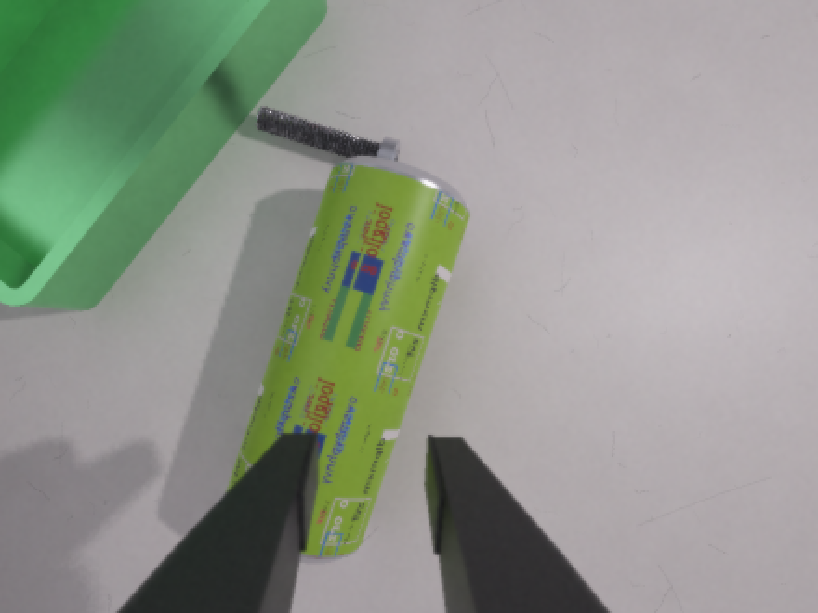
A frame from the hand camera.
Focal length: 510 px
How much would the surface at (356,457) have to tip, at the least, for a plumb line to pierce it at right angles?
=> 34 degrees
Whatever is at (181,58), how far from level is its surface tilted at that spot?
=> 0 degrees
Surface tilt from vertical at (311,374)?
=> 73 degrees
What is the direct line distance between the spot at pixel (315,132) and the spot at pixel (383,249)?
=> 0.073 m
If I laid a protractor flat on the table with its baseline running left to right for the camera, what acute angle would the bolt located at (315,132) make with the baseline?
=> 18 degrees
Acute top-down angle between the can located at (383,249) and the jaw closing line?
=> 73 degrees
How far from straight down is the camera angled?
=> 4 degrees
